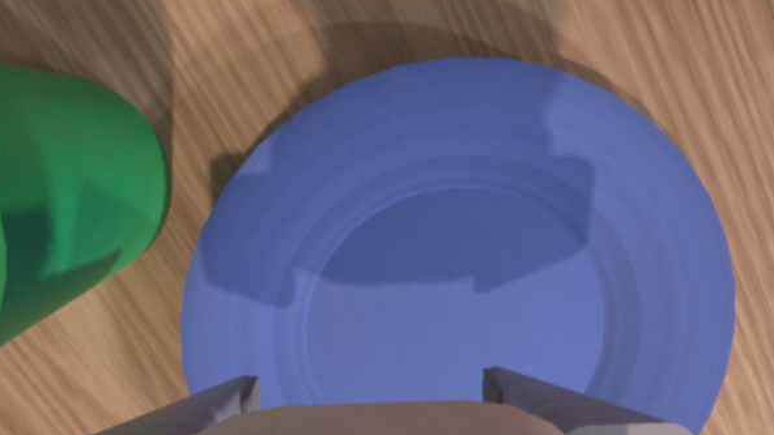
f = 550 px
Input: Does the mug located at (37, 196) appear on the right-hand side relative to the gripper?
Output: Nope
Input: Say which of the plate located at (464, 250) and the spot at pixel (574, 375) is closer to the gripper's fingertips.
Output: The plate located at (464, 250)
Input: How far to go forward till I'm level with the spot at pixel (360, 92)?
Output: Around 0.040m
